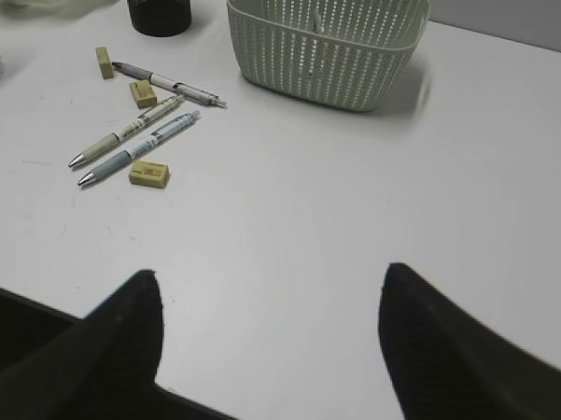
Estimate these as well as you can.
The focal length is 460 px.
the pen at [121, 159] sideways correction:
Left 13.9 centimetres
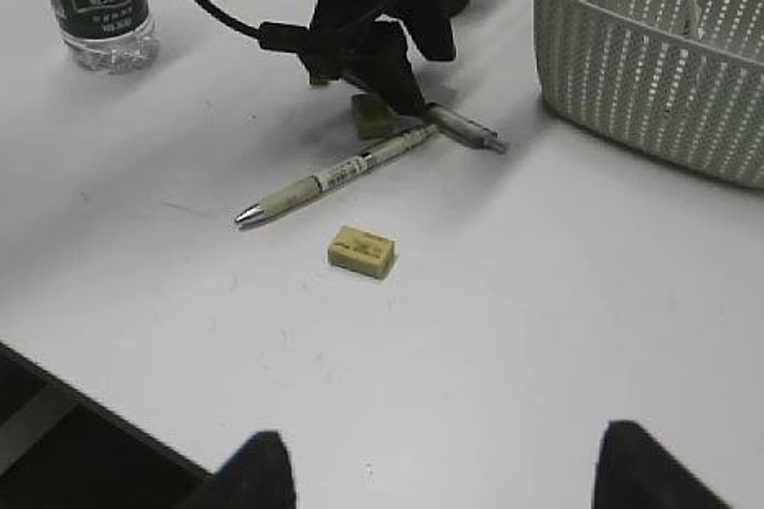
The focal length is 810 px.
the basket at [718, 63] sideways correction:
Right 15.2 centimetres
